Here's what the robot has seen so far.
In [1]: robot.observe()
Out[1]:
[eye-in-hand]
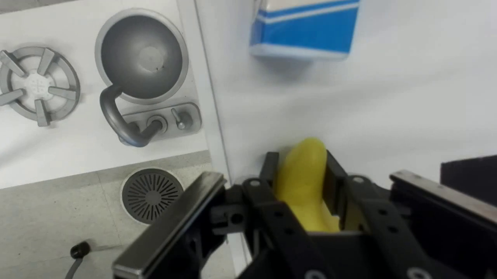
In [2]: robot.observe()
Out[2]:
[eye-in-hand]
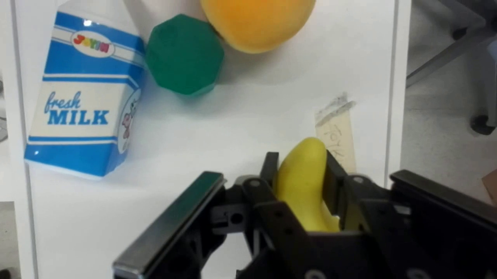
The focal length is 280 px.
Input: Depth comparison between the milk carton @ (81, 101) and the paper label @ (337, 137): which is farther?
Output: Ranking the milk carton @ (81, 101) and the paper label @ (337, 137) by depth, the farther comes out as the paper label.
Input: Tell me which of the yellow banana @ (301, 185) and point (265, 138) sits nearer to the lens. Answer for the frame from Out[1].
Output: Between point (265, 138) and the yellow banana @ (301, 185), the nearer to the camera turns out to be the yellow banana @ (301, 185).
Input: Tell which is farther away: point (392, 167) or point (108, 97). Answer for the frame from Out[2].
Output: Of point (392, 167) and point (108, 97), the camera is farther from point (392, 167).
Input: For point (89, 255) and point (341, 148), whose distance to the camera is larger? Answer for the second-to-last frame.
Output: For point (89, 255) versus point (341, 148), the deeper object is point (89, 255).
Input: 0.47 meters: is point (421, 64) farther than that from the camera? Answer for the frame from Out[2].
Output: yes
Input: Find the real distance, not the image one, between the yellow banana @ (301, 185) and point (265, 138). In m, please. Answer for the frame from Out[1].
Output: Taking depth into account, the yellow banana @ (301, 185) and point (265, 138) are 0.042 meters apart.
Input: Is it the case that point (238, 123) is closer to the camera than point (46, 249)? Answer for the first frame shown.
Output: yes
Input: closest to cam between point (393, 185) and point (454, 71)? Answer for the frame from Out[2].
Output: For point (393, 185) versus point (454, 71), closer to the camera is point (393, 185).
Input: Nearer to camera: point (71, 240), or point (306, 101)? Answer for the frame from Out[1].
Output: Measured from the camera, the closer of point (71, 240) and point (306, 101) is point (306, 101).
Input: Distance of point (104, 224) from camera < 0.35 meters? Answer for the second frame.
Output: yes
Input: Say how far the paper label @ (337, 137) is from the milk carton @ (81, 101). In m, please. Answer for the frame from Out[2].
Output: The milk carton @ (81, 101) lies at a distance from the paper label @ (337, 137) of about 0.155 meters.
